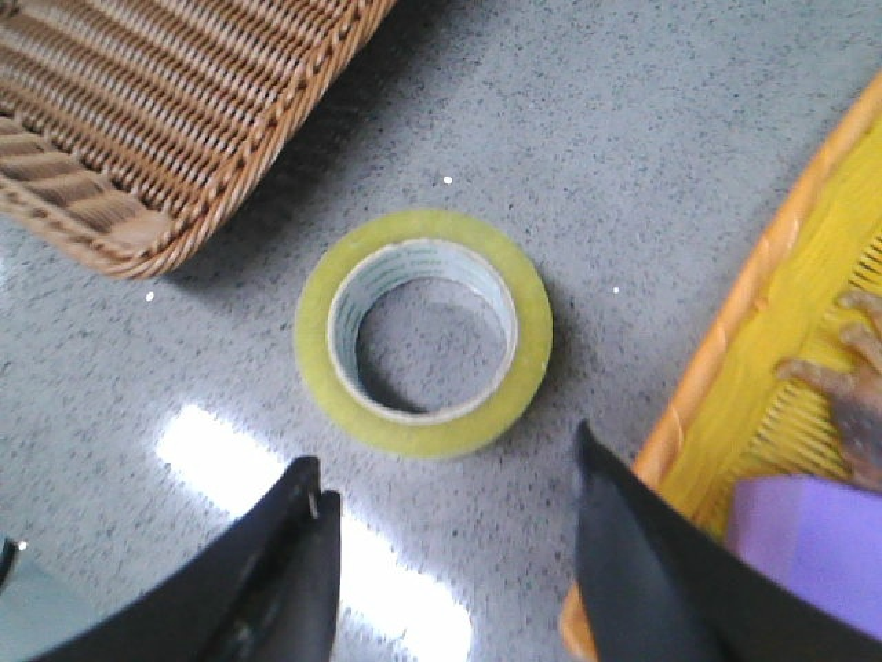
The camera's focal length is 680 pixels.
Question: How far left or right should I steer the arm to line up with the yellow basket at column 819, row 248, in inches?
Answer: Right 6.3 in

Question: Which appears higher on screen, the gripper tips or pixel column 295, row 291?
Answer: Pixel column 295, row 291

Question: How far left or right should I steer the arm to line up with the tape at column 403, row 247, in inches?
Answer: Left 0.8 in

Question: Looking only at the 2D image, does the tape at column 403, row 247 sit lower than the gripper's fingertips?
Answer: No

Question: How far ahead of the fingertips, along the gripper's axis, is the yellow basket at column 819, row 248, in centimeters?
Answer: 18.8 cm

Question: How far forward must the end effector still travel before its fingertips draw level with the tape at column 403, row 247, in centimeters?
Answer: 19.5 cm

